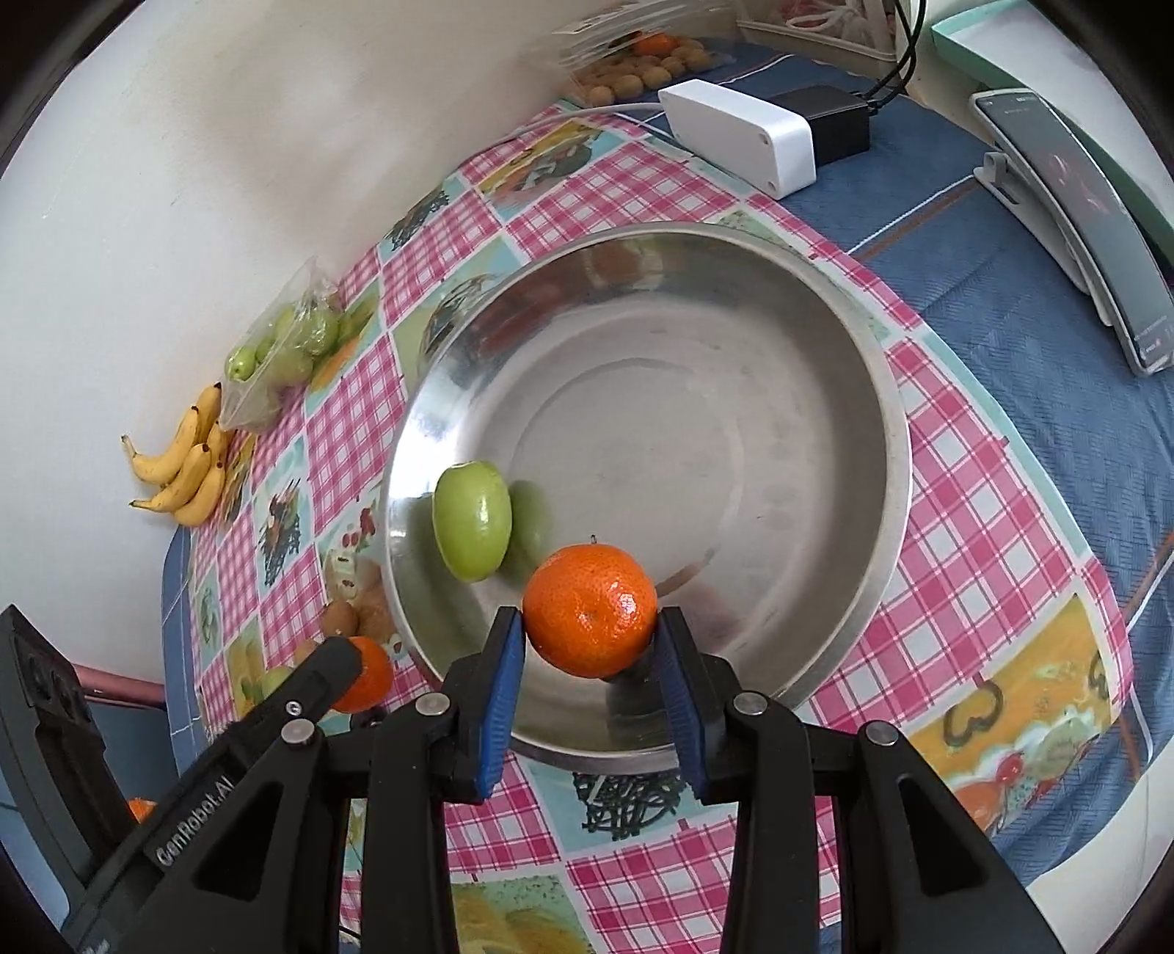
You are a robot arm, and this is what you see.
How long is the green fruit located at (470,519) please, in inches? Around 2.1 inches long.
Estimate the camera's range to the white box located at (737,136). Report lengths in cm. It's 17.6 centimetres away.
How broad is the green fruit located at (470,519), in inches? That'd be about 1.4 inches.
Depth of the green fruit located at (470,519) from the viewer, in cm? Somewhere near 18.9 centimetres.
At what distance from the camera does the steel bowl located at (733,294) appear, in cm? It's about 17.7 centimetres away.
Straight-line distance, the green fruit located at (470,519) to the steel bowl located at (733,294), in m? Around 0.153 metres.
